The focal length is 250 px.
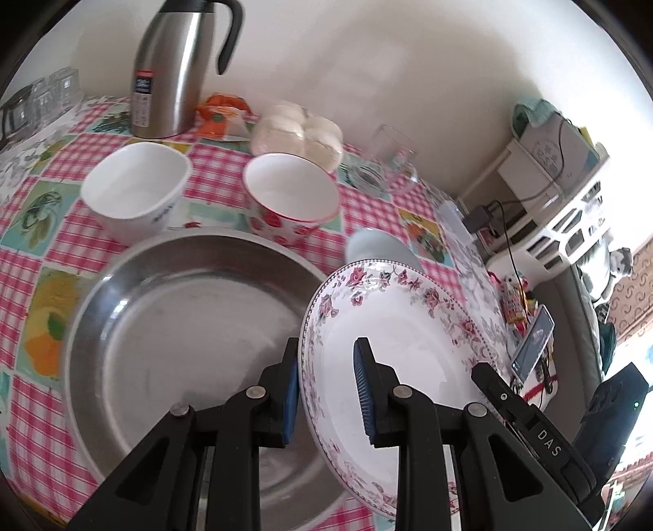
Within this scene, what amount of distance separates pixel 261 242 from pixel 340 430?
0.15m

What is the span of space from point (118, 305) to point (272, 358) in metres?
0.13

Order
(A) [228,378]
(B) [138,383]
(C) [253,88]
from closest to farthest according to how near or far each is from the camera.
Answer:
1. (B) [138,383]
2. (A) [228,378]
3. (C) [253,88]

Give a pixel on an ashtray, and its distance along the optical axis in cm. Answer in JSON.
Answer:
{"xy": [367, 178], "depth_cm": 41.0}

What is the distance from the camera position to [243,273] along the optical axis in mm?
198

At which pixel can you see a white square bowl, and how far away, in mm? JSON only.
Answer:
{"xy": [135, 188], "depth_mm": 216}

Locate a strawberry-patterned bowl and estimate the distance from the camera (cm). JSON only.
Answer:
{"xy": [292, 196], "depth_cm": 30.0}

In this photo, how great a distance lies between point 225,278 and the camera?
192mm

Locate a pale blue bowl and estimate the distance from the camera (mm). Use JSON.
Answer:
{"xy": [380, 249], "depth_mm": 297}

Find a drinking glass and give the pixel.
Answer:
(394, 151)

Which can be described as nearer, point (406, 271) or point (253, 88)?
point (406, 271)

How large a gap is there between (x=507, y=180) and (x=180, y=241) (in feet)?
2.44

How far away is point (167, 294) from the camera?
0.16 meters

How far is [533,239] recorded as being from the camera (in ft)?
1.37

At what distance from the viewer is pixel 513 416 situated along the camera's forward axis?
11.4 cm

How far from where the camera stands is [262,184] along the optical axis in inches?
10.92

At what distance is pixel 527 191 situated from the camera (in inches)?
17.89

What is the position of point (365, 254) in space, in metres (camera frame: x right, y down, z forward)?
(0.048, -0.031, 0.292)

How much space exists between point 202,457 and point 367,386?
0.07 metres

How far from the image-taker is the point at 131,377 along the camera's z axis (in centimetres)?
12.1

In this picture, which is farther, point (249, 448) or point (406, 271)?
point (406, 271)

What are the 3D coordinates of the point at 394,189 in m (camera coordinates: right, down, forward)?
(0.117, -0.153, 0.391)

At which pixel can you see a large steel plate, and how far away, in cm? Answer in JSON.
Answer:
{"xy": [180, 327], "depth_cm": 16.1}
